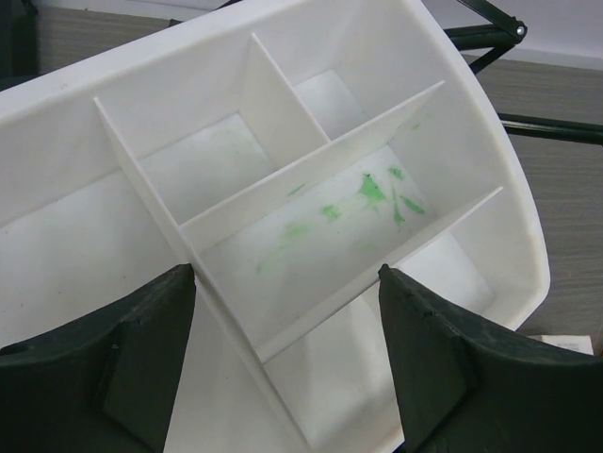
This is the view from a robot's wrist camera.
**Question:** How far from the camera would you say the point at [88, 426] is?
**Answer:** 2.8 in

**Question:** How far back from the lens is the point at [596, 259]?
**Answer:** 19.1 in

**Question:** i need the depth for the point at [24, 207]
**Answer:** 6.6 in

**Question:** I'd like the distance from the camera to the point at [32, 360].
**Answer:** 2.4 in

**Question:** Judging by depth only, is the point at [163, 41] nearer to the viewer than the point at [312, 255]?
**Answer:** yes

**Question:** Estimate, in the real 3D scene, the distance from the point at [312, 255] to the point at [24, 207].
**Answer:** 4.9 in

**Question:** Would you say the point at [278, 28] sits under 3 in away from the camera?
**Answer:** no

